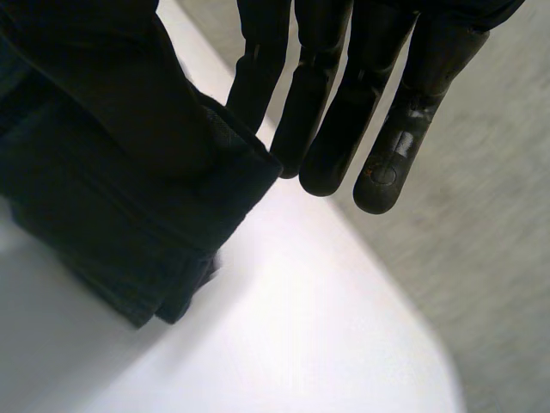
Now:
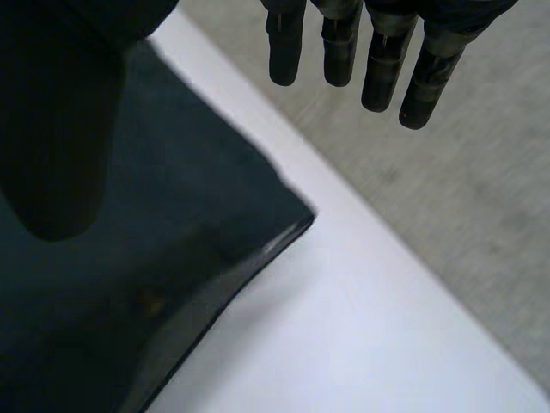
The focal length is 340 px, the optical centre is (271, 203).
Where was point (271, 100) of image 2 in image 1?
[218, 50]
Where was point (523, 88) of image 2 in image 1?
[462, 72]
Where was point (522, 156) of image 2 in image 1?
[453, 136]
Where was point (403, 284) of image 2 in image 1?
[339, 248]
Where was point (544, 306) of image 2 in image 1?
[452, 272]
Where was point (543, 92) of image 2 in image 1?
[477, 79]
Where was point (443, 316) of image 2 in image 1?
[371, 279]
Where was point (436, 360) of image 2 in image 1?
[366, 318]
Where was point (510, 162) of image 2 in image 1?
[442, 141]
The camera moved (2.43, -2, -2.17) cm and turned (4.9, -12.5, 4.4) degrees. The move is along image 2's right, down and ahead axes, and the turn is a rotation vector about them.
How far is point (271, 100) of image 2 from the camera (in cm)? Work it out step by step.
Same point in image 1: (218, 50)
Lens distortion: small
Corrected for the turn = (218, 50) rotated by (-4.9, 12.5, -4.4) degrees = (283, 87)
Disparity in y = 87 - 100 = -13 px
Pixels from centre = 87 - 203 = -116 px
Depth = (focal length × move down - pixels from centre × move ahead) / disparity = (340 × (-2) - (-116) × (-2.17)) / (-13) = (-680 - 251.72) / (-13) = -931.72 / (-13) = 71.7 cm
